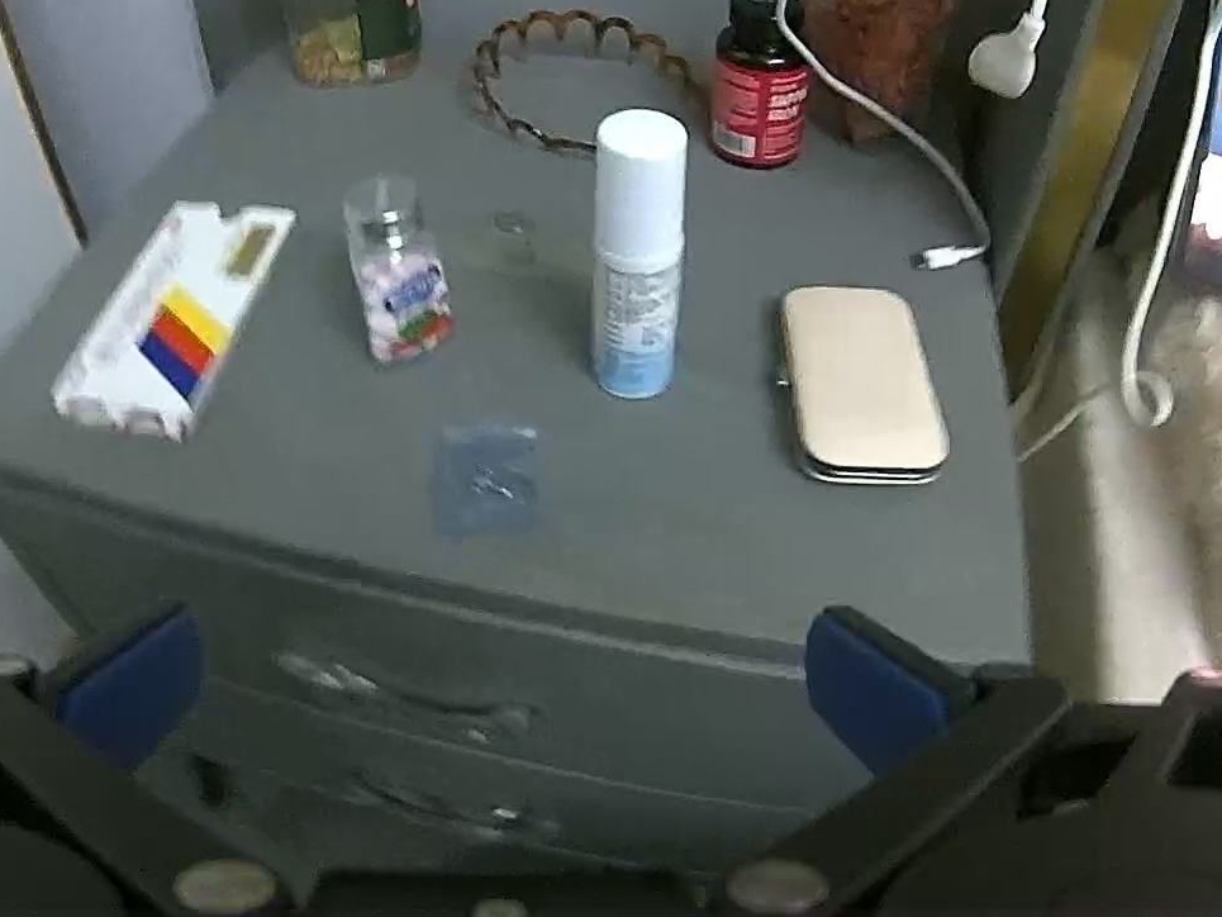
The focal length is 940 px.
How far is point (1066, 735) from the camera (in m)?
0.076
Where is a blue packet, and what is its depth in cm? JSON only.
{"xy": [489, 479], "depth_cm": 37.0}
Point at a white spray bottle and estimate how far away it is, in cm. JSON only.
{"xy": [636, 257], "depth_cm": 34.1}
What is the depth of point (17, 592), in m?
0.649
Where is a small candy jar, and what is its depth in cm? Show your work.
Position in the image: (402, 293)
Endpoints: (352, 278), (440, 258)
Apparent size = √((440 - 352)² + (278 - 258)²) = 90 px
Actual size ≈ 3.7 cm
Depth = focal length × actual size / apparent size = 940 × 3.7 / 90 = 38.6 cm
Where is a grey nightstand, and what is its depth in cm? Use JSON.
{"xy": [293, 488], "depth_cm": 37.1}
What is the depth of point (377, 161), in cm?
52.3
